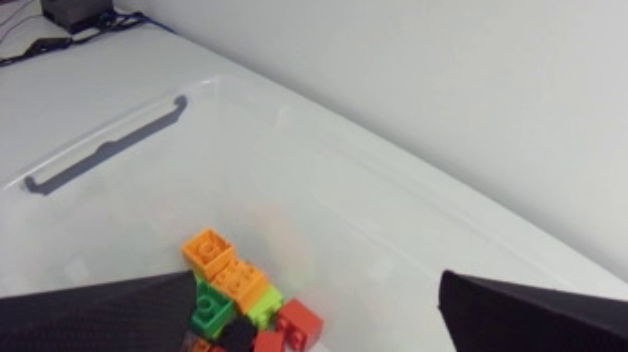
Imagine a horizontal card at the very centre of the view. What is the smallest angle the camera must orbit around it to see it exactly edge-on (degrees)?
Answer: 43
